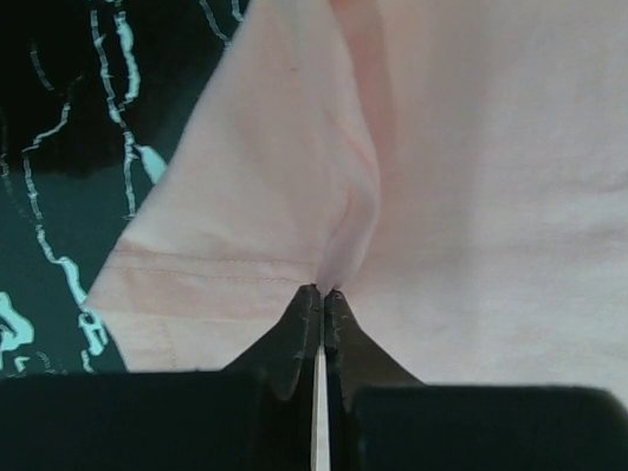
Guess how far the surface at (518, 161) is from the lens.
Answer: Along the camera's viewing axis, the surface at (518, 161) is 0.130m out.
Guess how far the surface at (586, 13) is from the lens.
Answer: Along the camera's viewing axis, the surface at (586, 13) is 0.112m out.
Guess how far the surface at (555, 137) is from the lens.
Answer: Along the camera's viewing axis, the surface at (555, 137) is 0.125m out.
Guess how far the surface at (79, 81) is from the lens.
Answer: Along the camera's viewing axis, the surface at (79, 81) is 0.165m out.
